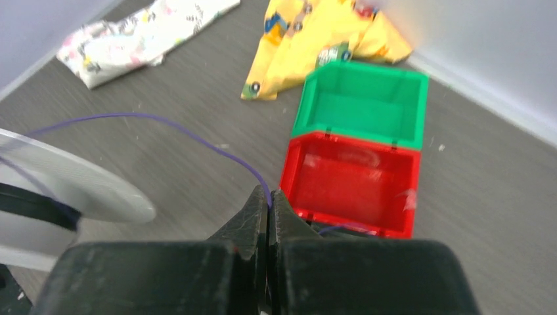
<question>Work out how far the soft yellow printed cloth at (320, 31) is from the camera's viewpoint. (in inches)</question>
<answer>Close to 20.7 in.</answer>
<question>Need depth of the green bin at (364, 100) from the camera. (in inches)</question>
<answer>Approximately 19.1 in.</answer>
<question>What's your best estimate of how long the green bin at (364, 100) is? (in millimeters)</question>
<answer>It comes to about 182 mm.</answer>
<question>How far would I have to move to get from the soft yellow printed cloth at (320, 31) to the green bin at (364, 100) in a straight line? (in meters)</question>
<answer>Somewhere around 0.159 m.</answer>
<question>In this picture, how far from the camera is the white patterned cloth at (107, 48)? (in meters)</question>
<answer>Approximately 0.526 m.</answer>
